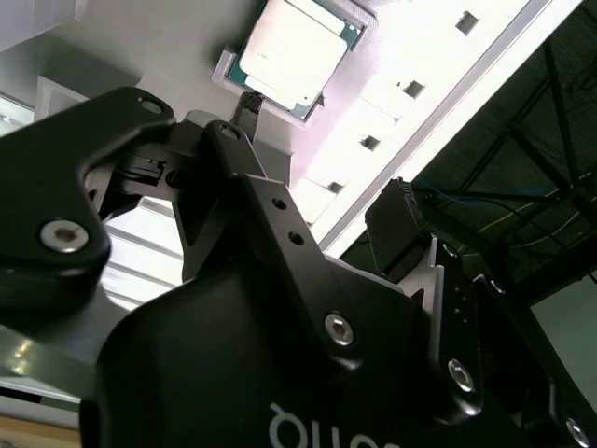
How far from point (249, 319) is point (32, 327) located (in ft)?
0.116

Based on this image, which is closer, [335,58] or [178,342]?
[178,342]

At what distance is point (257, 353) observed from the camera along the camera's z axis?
0.067 meters

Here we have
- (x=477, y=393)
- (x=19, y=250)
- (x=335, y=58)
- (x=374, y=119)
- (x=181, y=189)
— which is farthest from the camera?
(x=374, y=119)

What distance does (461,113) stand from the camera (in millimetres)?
216

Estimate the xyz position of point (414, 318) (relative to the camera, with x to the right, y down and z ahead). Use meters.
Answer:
(0.030, 0.025, 0.095)

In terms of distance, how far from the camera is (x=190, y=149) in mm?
106

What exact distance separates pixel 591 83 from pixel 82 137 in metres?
1.312

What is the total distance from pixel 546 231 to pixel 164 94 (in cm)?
150.6

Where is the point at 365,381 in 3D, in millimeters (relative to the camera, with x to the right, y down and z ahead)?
(13, 31, 72)

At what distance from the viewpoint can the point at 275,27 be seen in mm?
170

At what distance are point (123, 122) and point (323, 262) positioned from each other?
0.194 feet

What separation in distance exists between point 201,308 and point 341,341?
2.6cm

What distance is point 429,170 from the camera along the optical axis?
1.180 meters

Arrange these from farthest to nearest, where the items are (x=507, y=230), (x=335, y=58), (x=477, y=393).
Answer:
1. (x=507, y=230)
2. (x=335, y=58)
3. (x=477, y=393)

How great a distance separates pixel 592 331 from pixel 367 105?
1.242 metres

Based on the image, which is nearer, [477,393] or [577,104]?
[477,393]

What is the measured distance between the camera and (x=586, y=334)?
1075 millimetres

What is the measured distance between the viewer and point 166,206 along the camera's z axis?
266 mm

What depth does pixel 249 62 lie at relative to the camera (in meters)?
0.180

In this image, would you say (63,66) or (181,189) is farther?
(63,66)

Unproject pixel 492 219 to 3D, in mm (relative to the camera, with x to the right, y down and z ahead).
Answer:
(695, -10, 1307)

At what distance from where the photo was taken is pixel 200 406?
0.055 metres
